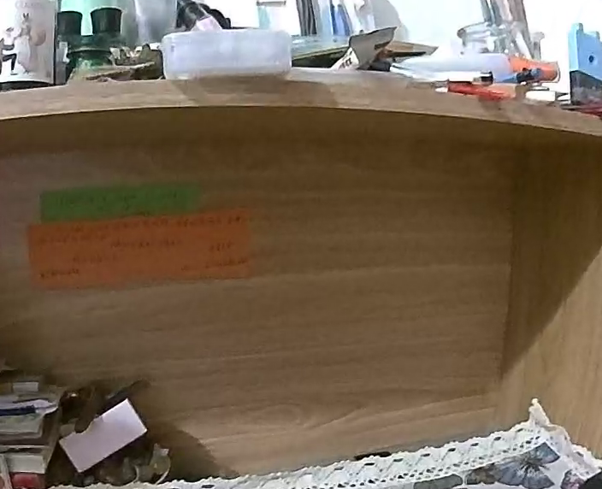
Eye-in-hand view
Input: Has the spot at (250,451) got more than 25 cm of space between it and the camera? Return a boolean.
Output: True
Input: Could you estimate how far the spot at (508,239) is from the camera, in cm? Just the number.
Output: 60.0
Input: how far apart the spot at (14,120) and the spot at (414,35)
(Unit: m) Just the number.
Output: 0.454
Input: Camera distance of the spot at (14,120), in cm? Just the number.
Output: 24.0
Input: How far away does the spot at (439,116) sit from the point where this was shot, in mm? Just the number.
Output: 319
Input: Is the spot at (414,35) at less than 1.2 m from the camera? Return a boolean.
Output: True
